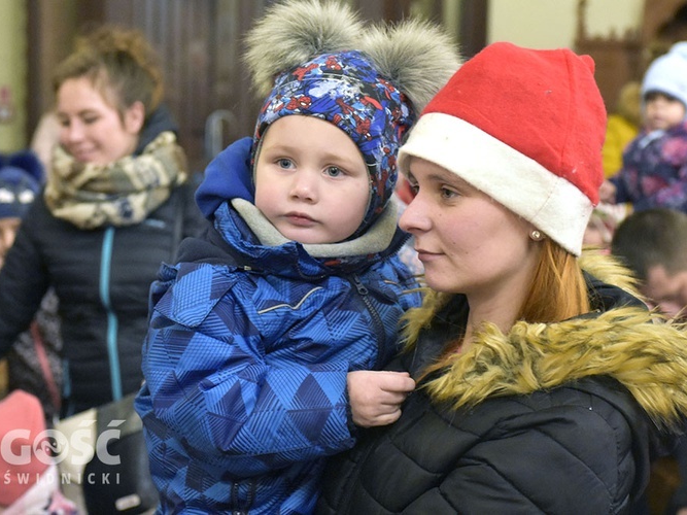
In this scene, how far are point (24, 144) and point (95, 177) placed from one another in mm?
4021

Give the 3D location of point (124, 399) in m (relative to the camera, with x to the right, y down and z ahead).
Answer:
(-0.58, 0.38, 2.51)

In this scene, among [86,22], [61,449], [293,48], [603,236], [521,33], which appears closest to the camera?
[293,48]

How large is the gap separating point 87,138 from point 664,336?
1977 mm

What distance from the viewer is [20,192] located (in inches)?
150

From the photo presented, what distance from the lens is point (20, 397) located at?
270 cm

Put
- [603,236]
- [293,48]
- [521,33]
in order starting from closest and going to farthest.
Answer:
[293,48], [603,236], [521,33]

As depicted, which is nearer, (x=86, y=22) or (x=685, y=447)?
(x=685, y=447)

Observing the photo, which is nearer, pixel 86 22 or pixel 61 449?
pixel 61 449

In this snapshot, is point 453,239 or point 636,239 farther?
point 636,239

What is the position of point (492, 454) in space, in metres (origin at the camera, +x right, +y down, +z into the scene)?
(0.21, 0.27, 1.31)

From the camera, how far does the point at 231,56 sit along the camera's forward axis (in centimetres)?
665

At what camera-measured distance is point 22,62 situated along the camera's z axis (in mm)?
6382

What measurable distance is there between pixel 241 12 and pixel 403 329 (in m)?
5.28

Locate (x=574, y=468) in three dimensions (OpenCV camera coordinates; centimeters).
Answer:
(31, 28, 127)

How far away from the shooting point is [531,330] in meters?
1.35

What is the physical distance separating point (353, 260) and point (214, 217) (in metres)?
0.26

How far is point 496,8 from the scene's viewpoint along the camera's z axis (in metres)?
7.91

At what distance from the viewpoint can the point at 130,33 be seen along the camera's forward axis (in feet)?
9.76

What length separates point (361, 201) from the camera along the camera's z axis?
5.52ft

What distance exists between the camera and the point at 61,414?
2.83 metres

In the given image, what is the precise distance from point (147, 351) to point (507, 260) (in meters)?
0.61

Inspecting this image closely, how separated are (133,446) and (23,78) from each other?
186 inches
